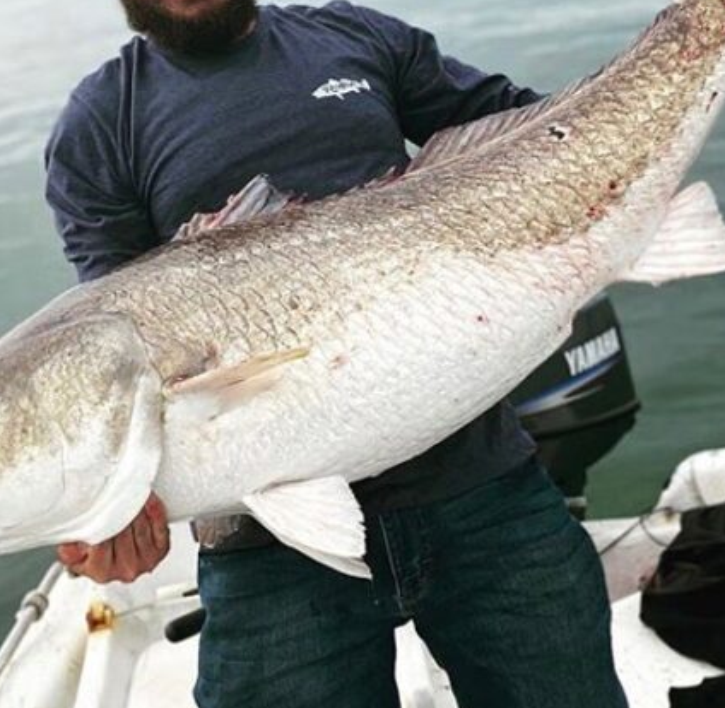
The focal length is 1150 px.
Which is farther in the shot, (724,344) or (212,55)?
(724,344)

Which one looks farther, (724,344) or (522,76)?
(522,76)

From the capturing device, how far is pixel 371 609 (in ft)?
8.65

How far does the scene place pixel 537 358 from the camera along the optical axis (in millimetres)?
2543

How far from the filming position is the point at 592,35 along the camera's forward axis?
62.5 ft

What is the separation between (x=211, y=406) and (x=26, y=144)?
1945 centimetres

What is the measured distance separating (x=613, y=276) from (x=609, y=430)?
2.75 metres

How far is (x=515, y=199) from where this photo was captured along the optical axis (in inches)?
98.3

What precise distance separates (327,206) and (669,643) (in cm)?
193

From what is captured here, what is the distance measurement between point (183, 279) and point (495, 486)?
890 mm

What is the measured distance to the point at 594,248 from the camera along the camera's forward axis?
2553 millimetres

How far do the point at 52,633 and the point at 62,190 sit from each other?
206 cm

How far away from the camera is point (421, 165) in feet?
8.47

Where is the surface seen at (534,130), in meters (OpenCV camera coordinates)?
(0.39, -0.51, 2.59)

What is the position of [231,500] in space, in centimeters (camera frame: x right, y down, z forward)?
(-26, 29, 229)

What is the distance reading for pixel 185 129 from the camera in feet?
8.95

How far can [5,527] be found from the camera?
2202 mm

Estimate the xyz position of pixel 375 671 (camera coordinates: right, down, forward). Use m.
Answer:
(0.03, 0.74, 2.69)

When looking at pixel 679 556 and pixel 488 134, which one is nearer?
pixel 488 134

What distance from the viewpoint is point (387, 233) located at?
240 centimetres

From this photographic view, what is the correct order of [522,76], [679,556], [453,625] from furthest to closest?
[522,76] → [679,556] → [453,625]

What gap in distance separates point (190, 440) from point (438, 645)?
93 cm

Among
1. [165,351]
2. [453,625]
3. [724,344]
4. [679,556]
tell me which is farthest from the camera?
[724,344]
